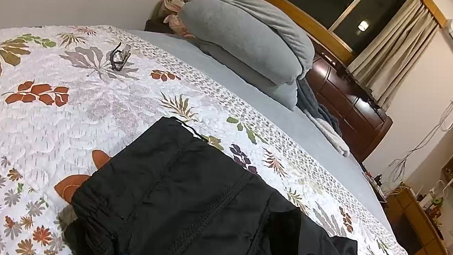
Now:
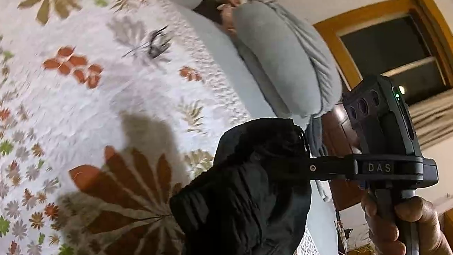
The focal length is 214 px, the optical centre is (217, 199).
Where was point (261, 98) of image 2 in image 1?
[242, 81]
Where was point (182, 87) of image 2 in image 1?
[159, 87]
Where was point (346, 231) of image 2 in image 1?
[377, 179]
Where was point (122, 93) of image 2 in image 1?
[97, 102]
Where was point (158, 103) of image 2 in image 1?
[140, 103]
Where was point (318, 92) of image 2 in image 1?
[292, 53]
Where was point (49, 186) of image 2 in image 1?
[35, 208]
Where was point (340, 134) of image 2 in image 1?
[331, 88]
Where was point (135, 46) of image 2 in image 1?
[97, 66]
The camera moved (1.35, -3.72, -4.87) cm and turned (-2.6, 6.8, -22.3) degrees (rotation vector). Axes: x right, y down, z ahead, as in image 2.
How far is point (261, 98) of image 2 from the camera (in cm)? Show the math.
Match in image 1: (242, 81)
Lens distortion: too large to triangulate
Depth by eye ≈ 95.5 cm
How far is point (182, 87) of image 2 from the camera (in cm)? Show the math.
Match in image 1: (159, 87)
Lens distortion: too large to triangulate
Depth by eye ≈ 38.1 cm
